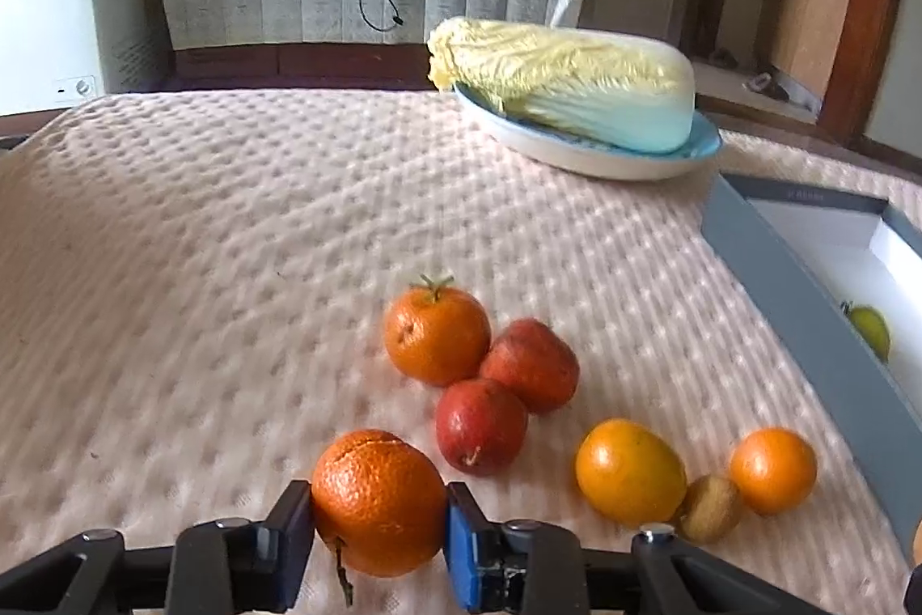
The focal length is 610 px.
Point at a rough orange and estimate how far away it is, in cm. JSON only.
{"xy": [378, 500], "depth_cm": 13.2}
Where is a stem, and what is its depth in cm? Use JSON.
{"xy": [434, 288], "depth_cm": 22.4}
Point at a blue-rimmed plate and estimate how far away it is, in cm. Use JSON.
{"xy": [583, 160], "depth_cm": 34.6}
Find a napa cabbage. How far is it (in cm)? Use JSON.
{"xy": [567, 83], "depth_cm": 36.9}
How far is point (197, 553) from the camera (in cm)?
8.9
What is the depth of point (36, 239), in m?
0.30
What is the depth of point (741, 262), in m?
0.29
